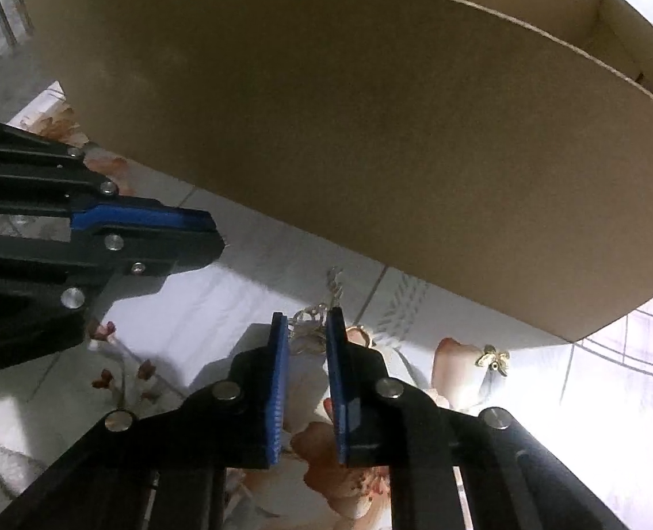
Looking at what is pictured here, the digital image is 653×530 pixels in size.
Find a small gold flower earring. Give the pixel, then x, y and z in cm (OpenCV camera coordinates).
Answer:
(493,358), at (6.9, 3.9, 13.0)

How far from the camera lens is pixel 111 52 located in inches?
3.80

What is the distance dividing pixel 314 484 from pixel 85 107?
20.6 centimetres

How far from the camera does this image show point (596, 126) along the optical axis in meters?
0.054

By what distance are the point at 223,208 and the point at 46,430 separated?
0.134m

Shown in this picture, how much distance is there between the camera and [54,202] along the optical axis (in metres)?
0.104

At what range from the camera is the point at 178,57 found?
89mm

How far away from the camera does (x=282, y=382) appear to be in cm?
10.2

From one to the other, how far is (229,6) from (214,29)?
0.010 metres

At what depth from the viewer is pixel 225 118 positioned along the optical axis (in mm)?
107

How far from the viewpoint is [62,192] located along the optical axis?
0.344 feet

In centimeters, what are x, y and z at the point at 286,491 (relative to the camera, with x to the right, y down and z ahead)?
(-1.3, 8.0, 10.5)

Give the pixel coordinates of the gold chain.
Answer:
[317,317]

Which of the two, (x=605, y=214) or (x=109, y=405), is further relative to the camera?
(x=109, y=405)

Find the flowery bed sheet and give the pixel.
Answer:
[625, 409]

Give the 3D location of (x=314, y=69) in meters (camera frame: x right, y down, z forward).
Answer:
(-0.002, -0.047, 0.076)

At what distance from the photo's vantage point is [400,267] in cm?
14.4

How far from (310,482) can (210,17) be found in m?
0.147

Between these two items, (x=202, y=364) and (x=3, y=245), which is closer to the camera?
(x=3, y=245)
